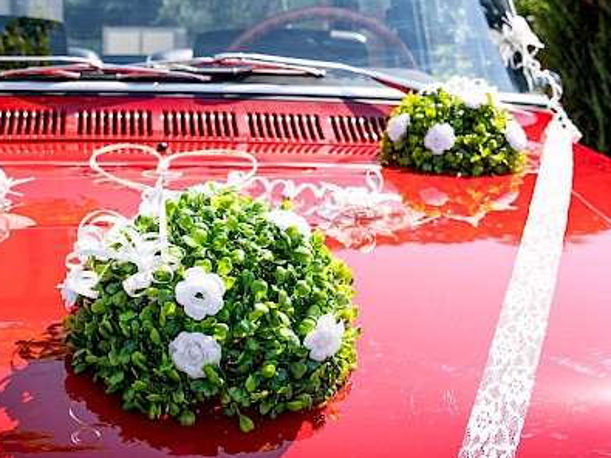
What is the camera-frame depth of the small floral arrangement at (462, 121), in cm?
268.0
